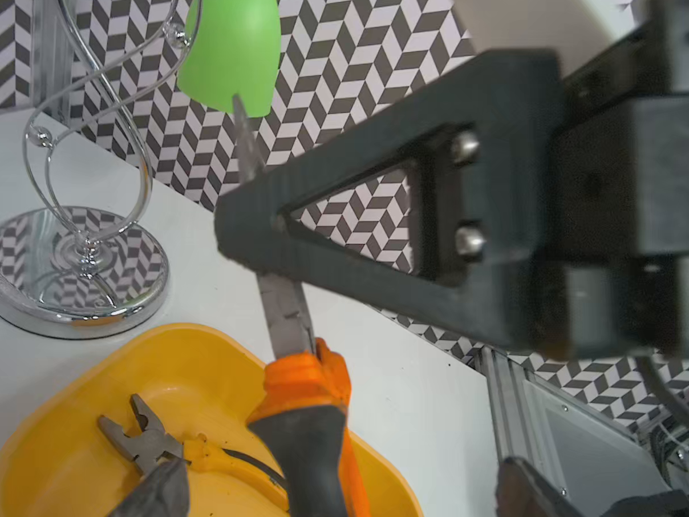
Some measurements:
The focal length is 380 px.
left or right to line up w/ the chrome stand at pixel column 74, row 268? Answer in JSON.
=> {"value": "left"}
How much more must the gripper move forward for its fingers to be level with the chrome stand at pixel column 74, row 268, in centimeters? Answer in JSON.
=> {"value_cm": 23.4}
